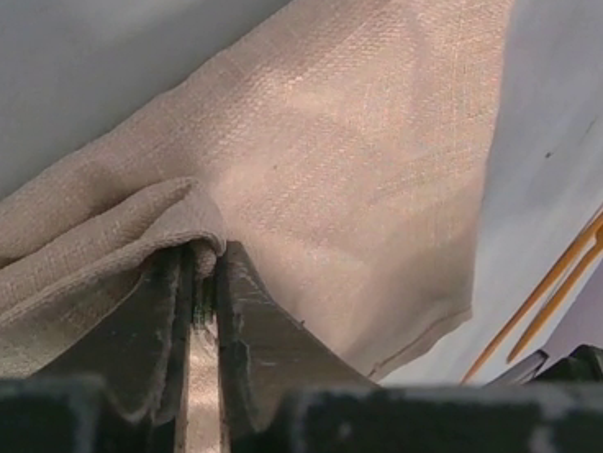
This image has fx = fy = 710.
Q: At what distance from the camera does pixel (46, 137) appear?
A: 12.9 centimetres
Q: In this picture, how far from the camera is pixel (266, 41)?
A: 14.5 centimetres
Q: Which one is more in the foreground, pixel (43, 343) or pixel (326, 141)?
A: pixel (43, 343)
Q: Which one is less deep in the scene, pixel (554, 317) or pixel (262, 260)?
A: pixel (262, 260)
Q: i need the depth for pixel (593, 217)
A: 57.3 centimetres
Q: How far is pixel (326, 141) located from pixel (266, 41)?
A: 3.8 centimetres
